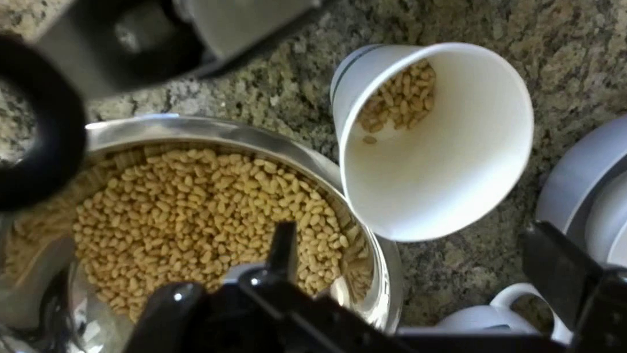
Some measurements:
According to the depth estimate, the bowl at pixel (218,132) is 19.9 cm from the camera.
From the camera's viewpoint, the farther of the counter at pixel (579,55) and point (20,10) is the counter at pixel (579,55).
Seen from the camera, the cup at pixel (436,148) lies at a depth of 24.6 cm.
